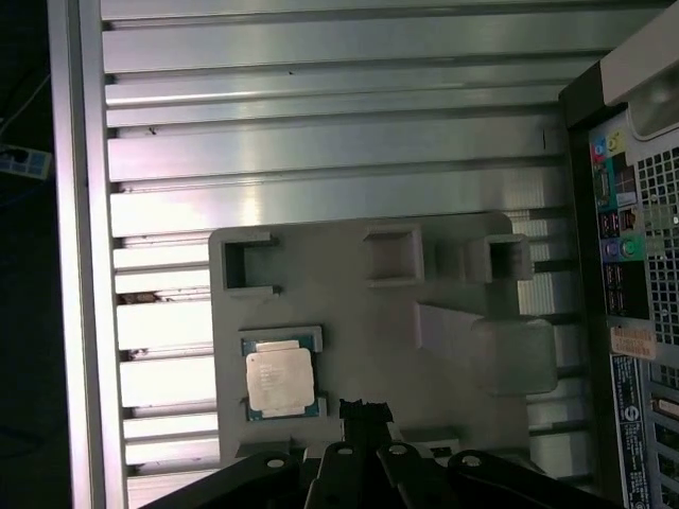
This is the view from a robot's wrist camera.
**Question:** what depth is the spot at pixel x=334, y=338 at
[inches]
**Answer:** The depth of the spot at pixel x=334, y=338 is 11.5 inches.

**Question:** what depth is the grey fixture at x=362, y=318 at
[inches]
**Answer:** The distance between the lens and the grey fixture at x=362, y=318 is 11.6 inches.

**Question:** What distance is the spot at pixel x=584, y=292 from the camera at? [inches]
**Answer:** In camera coordinates, the spot at pixel x=584, y=292 has a depth of 11.5 inches.

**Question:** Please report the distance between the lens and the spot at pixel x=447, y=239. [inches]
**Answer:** The range from the camera to the spot at pixel x=447, y=239 is 11.9 inches.

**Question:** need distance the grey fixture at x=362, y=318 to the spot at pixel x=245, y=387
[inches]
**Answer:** In the real scene, the grey fixture at x=362, y=318 and the spot at pixel x=245, y=387 are separated by 3.7 inches, point to point.

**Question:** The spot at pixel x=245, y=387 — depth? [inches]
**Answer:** The distance from the camera to the spot at pixel x=245, y=387 comes out to 11.3 inches.

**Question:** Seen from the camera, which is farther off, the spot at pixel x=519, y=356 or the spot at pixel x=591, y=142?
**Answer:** Measured from the camera, the farther of the spot at pixel x=519, y=356 and the spot at pixel x=591, y=142 is the spot at pixel x=591, y=142.

